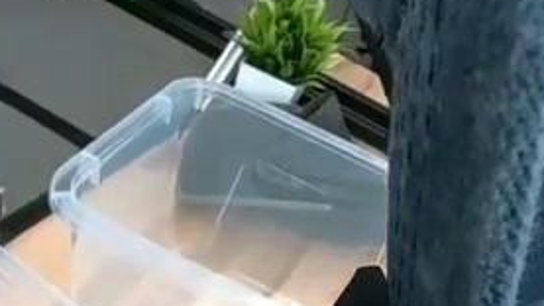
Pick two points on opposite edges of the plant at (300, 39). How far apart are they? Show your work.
True span ≈ 10.2 cm
Opposite edges: (251, 5), (332, 61)
Span in pixels = √((332 - 251)² + (61 - 5)²) = 98 px
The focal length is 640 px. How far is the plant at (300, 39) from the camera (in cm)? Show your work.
Depth = focal length · true span / span in pixels = 640 · 10.2 / 98 = 66.6 cm
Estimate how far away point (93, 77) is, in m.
2.345
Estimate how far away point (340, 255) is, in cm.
60.6
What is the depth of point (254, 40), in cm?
67.7
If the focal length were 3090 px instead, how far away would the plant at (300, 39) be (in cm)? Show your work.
Depth = focal length · true span / span in pixels = 3090 · 10.2 / 98 = 321.6 cm
